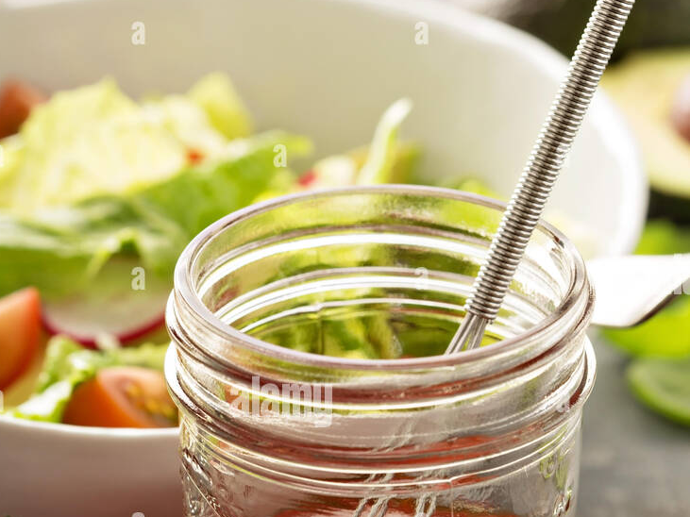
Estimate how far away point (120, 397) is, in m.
0.54
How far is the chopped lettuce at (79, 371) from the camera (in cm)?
55.6
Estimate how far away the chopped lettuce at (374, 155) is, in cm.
63.5
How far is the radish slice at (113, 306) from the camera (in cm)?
58.1
